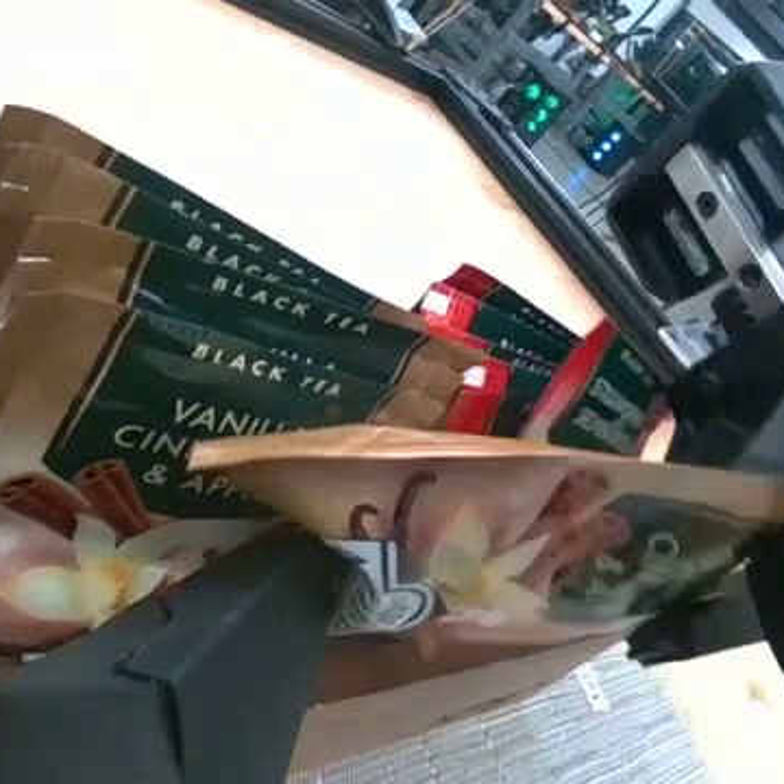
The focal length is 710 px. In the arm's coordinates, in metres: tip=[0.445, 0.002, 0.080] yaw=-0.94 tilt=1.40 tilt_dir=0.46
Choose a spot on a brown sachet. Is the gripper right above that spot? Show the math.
Brown sachet: at (508, 512)
Going straight down, the gripper lands at: (237, 734)
Error right in the image: about -0.016 m (measured parallel to the ground, though from here the point appears right of the landing spot)
Error up in the image: about -0.015 m (measured parallel to the ground, though from here the point appears above the landing spot)
Image right, in the arm's axes = (cos(yaw), sin(yaw)) = (cos(-0.94), sin(-0.94)) = (0.590, -0.808)
Image up, in the arm's axes = (-sin(yaw), cos(yaw)) = (0.808, 0.590)
Move = error right * image right + error up * image up = -0.016 * (0.590, -0.808) + (-0.015) * (0.808, 0.590) = (-0.022, 0.004) m
Target = tip + move = (0.445, 0.002) + (-0.022, 0.004) = (0.423, 0.006) m
Distance to move = sqrt((-0.022)^2 + 0.004^2) = 0.022 m
Lined up (within 0.02 m)? 0.022 >= 0.02, so no
